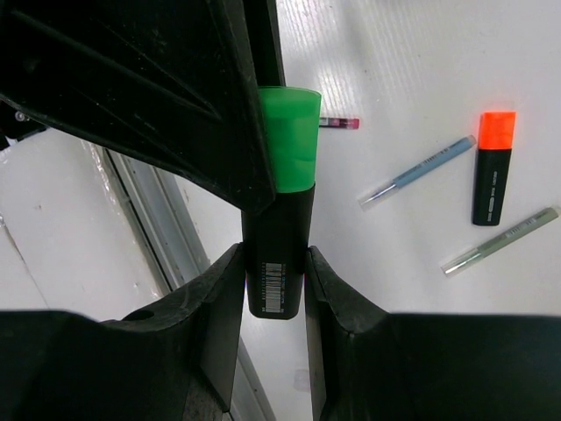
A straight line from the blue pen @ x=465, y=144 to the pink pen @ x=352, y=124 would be 10 cm long.
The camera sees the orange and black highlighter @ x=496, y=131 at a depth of 30 cm.
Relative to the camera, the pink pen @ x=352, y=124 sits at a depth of 32 cm.
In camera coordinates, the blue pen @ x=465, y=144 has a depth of 31 cm.
